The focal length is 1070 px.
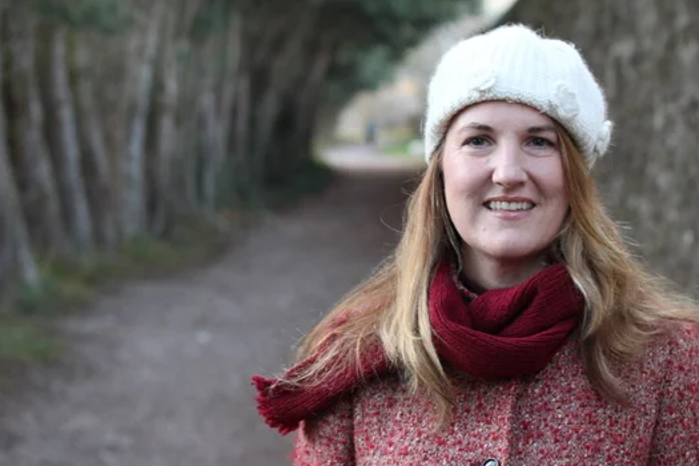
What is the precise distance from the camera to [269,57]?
2366cm

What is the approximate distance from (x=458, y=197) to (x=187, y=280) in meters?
11.7

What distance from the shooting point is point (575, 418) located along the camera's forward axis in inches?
75.8

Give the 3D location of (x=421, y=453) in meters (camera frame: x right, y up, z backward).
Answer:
(0.13, -0.40, -1.96)

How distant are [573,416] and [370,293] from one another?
0.52 m

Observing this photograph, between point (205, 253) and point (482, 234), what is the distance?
46.0ft

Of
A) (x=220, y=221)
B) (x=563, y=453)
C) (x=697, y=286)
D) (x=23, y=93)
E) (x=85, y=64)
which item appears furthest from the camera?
(x=220, y=221)

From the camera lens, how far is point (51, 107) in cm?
1250

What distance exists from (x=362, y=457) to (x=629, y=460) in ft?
1.59

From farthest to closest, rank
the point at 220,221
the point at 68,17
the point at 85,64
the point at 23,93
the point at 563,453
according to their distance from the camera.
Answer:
the point at 220,221, the point at 85,64, the point at 23,93, the point at 68,17, the point at 563,453

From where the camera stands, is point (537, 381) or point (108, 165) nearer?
point (537, 381)

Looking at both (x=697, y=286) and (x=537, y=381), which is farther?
(x=697, y=286)

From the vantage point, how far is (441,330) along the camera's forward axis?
6.39ft

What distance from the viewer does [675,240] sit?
558 cm

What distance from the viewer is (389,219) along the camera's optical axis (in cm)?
2224

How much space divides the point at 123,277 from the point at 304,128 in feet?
58.3

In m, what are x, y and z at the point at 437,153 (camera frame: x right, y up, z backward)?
(0.18, 0.16, -2.17)

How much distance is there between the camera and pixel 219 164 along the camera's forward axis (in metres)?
20.6

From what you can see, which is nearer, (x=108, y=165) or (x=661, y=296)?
(x=661, y=296)

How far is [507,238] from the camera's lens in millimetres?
2013

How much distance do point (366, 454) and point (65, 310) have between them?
8.96m

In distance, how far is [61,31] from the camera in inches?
485

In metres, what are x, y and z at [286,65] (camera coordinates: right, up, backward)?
(-1.42, 3.78, -24.21)
